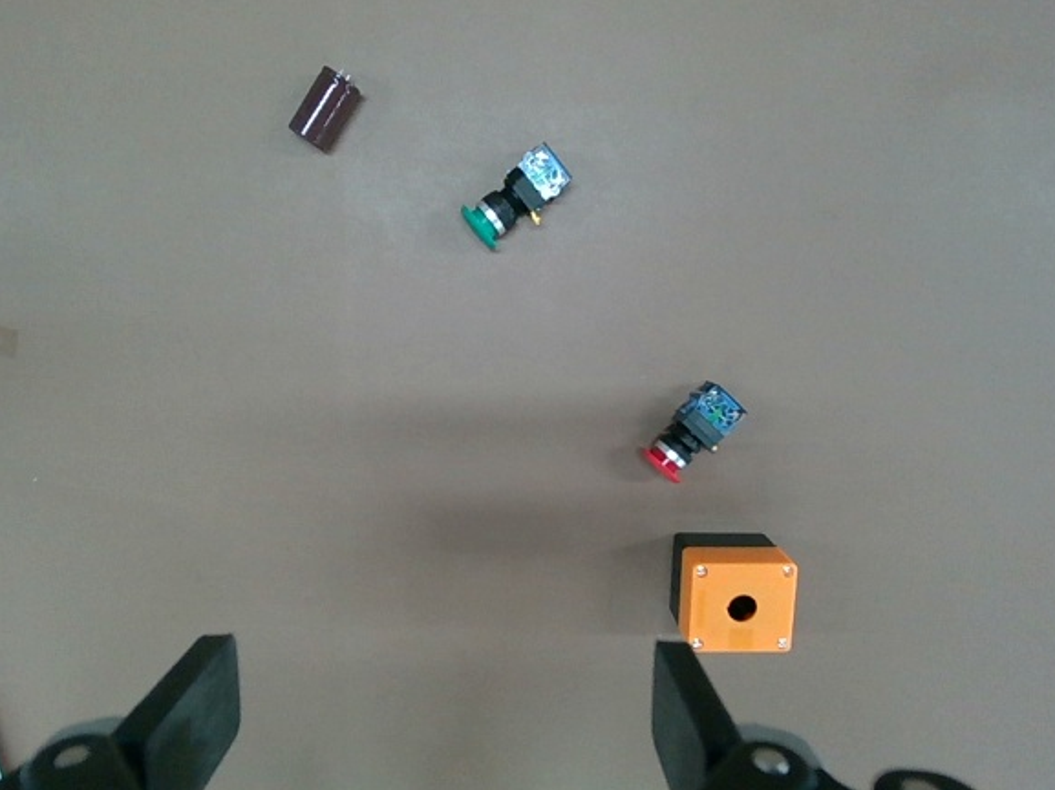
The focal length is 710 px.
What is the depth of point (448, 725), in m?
0.612
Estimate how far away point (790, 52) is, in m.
0.510
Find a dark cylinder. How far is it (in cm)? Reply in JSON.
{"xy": [333, 97], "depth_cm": 50.1}
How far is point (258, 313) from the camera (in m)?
0.551
